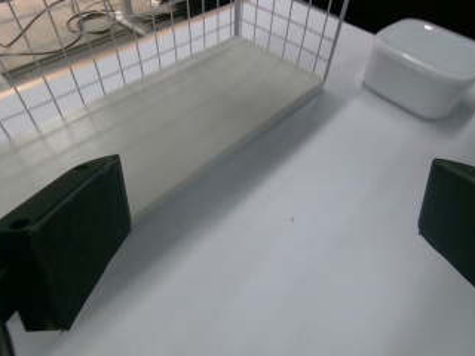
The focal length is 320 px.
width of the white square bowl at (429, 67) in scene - 0.121 meters
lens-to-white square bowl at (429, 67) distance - 0.359 meters
